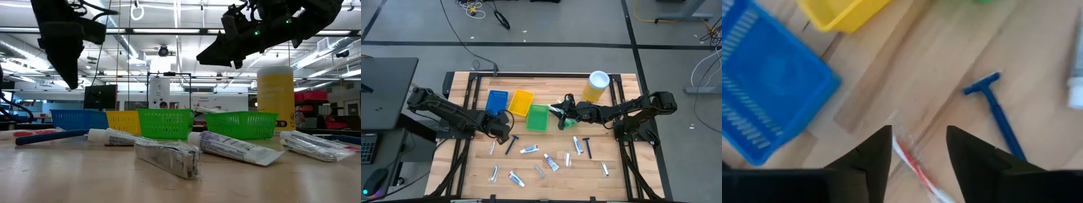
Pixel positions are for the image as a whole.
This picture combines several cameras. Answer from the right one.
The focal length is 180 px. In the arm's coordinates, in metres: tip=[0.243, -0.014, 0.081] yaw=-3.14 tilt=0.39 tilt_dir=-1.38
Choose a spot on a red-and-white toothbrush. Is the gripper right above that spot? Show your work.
Red-and-white toothbrush: at (911, 160)
Going straight down, the gripper lands at: (919, 123)
Gap right in the picture: about -0.010 m
Gap up in the picture: about -0.043 m
Picture right, in the arm's axes = (cos(yaw), sin(yaw)) = (cos(-3.14), sin(-3.14)) = (-1.000, -0.002)
Picture up, in the arm's axes = (-sin(yaw), cos(yaw)) = (0.002, -1.000)
Move = gap right * picture right + gap up * picture up = -0.010 * (-1.000, -0.002) + (-0.043) * (0.002, -1.000) = (0.010, 0.043) m
Target = tip + move = (0.243, -0.014) + (0.010, 0.043) = (0.253, 0.029) m
Length of the move = sqrt(0.010^2 + 0.043^2) = 0.044 m
Lined up (within 0.02 m)? 0.044 >= 0.02, so no
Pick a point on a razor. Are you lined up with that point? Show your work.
Razor: at (998, 113)
Going straight down, the gripper lands at: (919, 123)
Gap right in the picture: about 0.080 m
Gap up in the picture: about 0.011 m
Picture right, in the arm's axes = (cos(yaw), sin(yaw)) = (cos(-3.14), sin(-3.14)) = (-1.000, -0.002)
Picture up, in the arm's axes = (-sin(yaw), cos(yaw)) = (0.002, -1.000)
Move = gap right * picture right + gap up * picture up = 0.080 * (-1.000, -0.002) + 0.011 * (0.002, -1.000) = (-0.080, -0.011) m
Target = tip + move = (0.243, -0.014) + (-0.080, -0.011) = (0.163, -0.025) m
Length of the move = sqrt((-0.080)^2 + (-0.011)^2) = 0.081 m
Lined up (within 0.02 m)? 0.081 >= 0.02, so no
